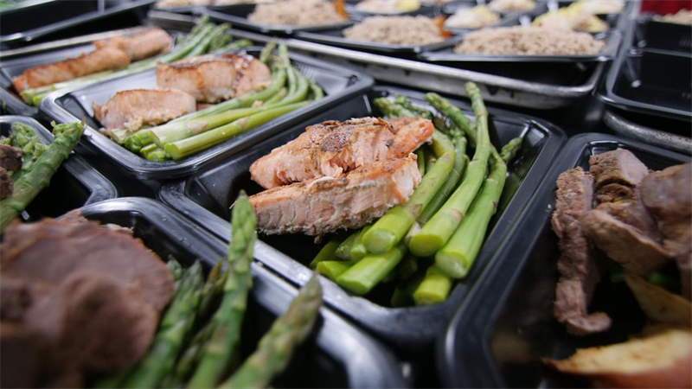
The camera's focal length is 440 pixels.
For this image, determine the depth of the asparagus spear near (x=462, y=193). Measure in cm.
Answer: Around 21.8 cm
For this image, determine the depth of the grilled salmon fillet near (x=340, y=149). Measure in cm.
Answer: Around 23.6 cm
For this image, determine the depth of the dark meat slice near (x=575, y=256). Measure in cm.
Answer: Around 19.4 cm
For this image, determine the depth of the black plastic food container near (x=301, y=250). Measure in cm.
Answer: Around 24.5 cm
For this image, determine the depth of pixel (x=670, y=193). Measure in cm.
Answer: Around 18.4 cm
For this image, determine the depth of pixel (x=153, y=106). Measure in cm.
Answer: Around 31.3 cm
